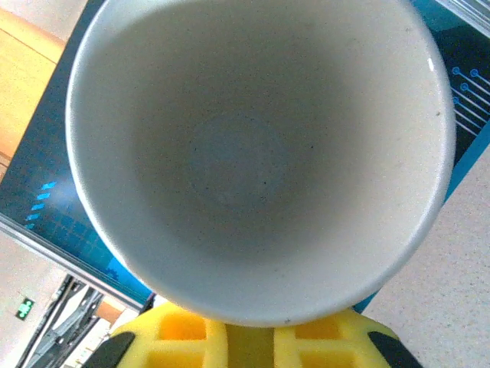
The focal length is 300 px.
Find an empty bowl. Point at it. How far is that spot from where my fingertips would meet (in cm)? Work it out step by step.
Where the fingertips would meet: pixel (250, 298), depth ≈ 9.3 cm
Empty bowl: pixel (253, 153), depth ≈ 13.9 cm
Forward = object depth - fingertip depth = 13.9 - 9.3 = 4.6 cm
Right of the fingertips ≈ 0.2 cm
Down from the fingertips ≈ -5.0 cm
Straight-line distance = √(forward² + right² + down²) = √(4.6² + 0.2² + (-5.0)²) = 6.8 cm
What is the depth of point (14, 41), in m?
1.46
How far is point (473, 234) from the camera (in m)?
0.56
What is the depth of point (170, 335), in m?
0.07
